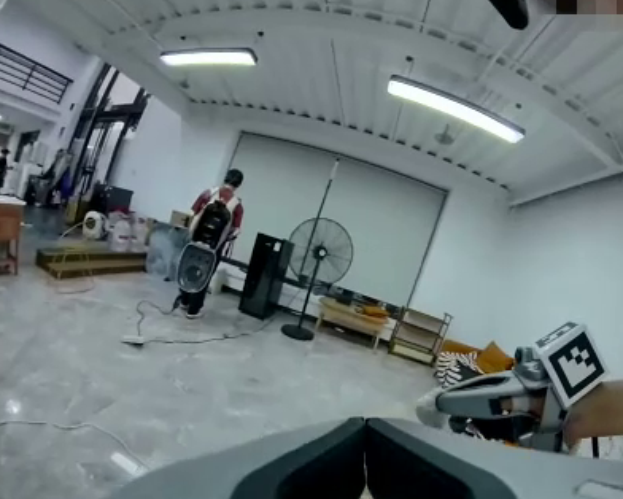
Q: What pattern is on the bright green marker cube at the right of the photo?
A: The cube is white, with a black-and-white square pattern.
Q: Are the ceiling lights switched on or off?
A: Switched on
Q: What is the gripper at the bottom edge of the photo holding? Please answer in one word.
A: Nothing
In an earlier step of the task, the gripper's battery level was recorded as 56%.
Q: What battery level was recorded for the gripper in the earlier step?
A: 56%
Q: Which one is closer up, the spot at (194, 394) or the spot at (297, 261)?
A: spot at (194, 394)
